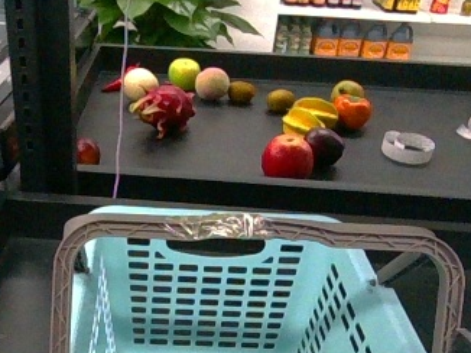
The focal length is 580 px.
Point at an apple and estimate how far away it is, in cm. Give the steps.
Pixel: (288, 154)
Opposite edges: (262, 154), (312, 157)
Size in the image = sqrt((312 - 262)^2 + (157 - 154)^2) = 50 px
Actual size ≈ 9.4 cm
Depth = focal length * actual size / size in the image = 580 * 9.4 / 50 = 109.0 cm
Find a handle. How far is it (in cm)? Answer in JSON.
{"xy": [240, 226], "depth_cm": 38.9}
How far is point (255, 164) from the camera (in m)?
1.168
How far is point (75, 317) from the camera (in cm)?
45.8
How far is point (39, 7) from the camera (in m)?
0.778
